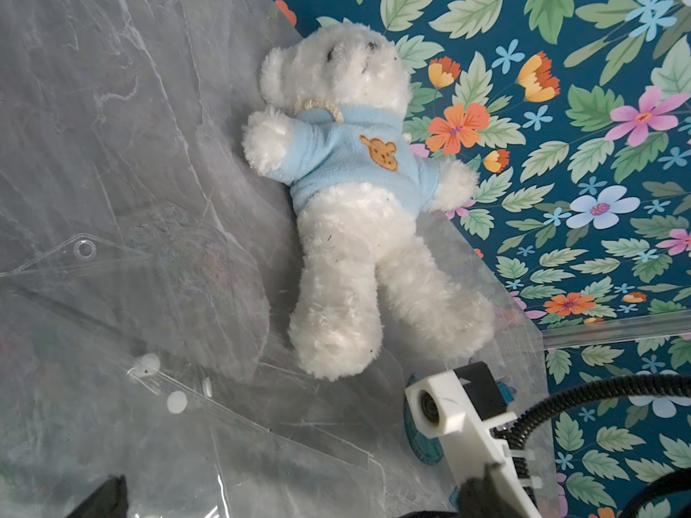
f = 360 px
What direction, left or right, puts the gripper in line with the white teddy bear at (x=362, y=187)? Right.
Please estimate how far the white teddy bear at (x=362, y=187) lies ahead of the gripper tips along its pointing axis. 0.229 m.
